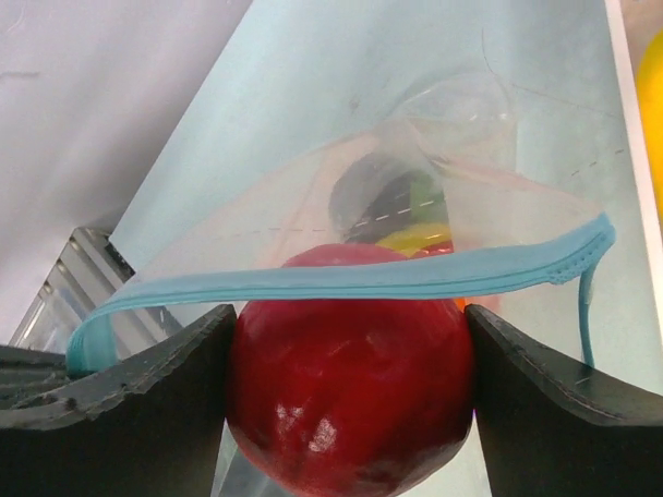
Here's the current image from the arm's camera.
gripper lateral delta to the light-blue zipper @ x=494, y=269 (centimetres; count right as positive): +3.3
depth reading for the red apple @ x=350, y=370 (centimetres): 10.4
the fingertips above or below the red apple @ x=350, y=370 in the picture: above
